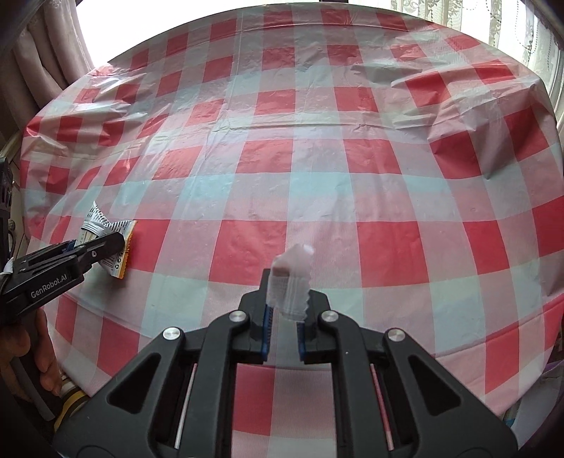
Input: I want the one farther from the camera, the spot at (165, 103) or the spot at (162, 320).
Output: the spot at (165, 103)
Input: Between the spot at (259, 340) and the spot at (162, 320), what's the distance? Answer in cm.
Output: about 11 cm
Input: Which is the far one, the spot at (344, 369) or the spot at (463, 211)?
Output: the spot at (463, 211)
Input: Could you estimate how far the spot at (293, 243) is from the camera? Answer in cm.
Output: about 17 cm
Input: Compute the depth of the spot at (259, 340) in camera coordinates. Answer in cm.
Output: about 7 cm
